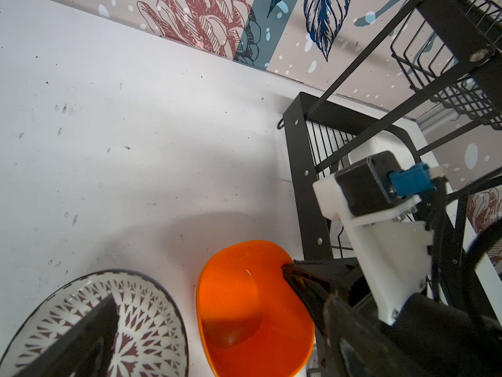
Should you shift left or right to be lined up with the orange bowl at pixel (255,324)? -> Right.
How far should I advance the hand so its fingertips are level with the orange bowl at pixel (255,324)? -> Approx. 3.8 inches.
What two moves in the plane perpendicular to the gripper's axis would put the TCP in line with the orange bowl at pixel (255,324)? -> Right by 1.8 inches; down by 6.7 inches.
